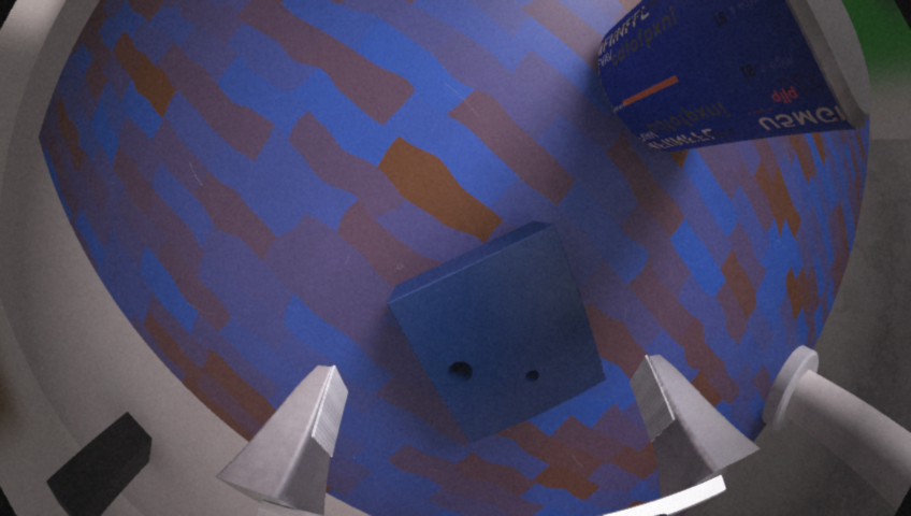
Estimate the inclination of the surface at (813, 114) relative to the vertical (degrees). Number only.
0
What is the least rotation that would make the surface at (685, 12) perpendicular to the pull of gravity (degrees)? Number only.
90
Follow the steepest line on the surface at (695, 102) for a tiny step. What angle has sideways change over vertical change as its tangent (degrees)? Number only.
0
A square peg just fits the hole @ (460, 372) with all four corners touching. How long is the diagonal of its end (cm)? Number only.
1.0
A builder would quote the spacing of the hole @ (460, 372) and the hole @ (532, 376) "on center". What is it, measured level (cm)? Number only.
3.0
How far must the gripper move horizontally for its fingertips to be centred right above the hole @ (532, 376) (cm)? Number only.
2.2
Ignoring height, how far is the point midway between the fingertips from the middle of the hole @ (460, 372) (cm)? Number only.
1.2
